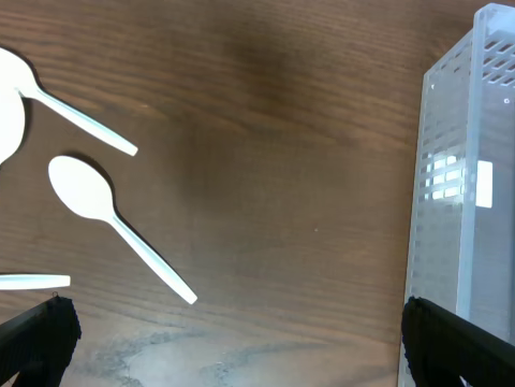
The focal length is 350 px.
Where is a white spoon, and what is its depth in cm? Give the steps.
Pixel: (78, 183)
Edge pixels: (53, 159), (194, 301)
Size in pixels = √((194 − 53)² + (301 − 159)²) = 200 px
True size ≈ 17.4 cm
Distance from the camera = focal length × true size ÷ size in pixels = 350 × 17.4 ÷ 200 = 30.4 cm
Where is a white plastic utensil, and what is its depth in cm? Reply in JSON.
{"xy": [2, 118], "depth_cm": 29.9}
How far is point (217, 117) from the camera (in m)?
0.324
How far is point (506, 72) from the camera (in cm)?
32.8
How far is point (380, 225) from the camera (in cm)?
32.5
